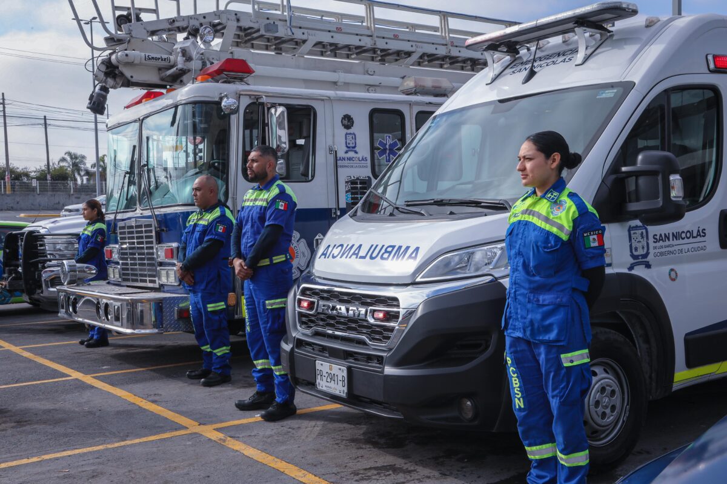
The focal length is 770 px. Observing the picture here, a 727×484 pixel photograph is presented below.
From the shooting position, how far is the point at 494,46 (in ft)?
17.9

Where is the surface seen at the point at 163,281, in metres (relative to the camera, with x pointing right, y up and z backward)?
(-1.97, -0.39, -7.59)

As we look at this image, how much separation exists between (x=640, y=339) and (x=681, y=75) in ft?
5.40

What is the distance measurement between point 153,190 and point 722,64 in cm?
529

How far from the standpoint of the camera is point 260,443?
5160 millimetres

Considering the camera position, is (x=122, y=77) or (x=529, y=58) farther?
(x=122, y=77)

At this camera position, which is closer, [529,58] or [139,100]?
[529,58]

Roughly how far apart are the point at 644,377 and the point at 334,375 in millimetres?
1822

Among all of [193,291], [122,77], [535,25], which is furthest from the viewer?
[122,77]

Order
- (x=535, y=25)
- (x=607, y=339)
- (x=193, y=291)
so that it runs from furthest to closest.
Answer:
(x=193, y=291)
(x=535, y=25)
(x=607, y=339)

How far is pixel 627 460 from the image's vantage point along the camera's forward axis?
4.61 metres

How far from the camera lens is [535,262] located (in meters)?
3.64

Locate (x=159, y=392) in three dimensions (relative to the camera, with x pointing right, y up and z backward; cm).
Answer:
(-179, -132, -679)

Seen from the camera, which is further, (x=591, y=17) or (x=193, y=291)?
(x=193, y=291)

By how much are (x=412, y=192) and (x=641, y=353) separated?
1752 mm

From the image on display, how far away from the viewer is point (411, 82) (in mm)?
8664

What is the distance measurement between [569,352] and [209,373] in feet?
14.8

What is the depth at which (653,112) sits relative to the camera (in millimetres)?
4617

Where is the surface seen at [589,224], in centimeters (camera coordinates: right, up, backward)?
(106, 8, -362)

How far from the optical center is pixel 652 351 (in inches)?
179

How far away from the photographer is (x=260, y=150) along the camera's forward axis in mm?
5863

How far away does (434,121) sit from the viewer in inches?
225

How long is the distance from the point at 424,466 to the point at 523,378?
118cm
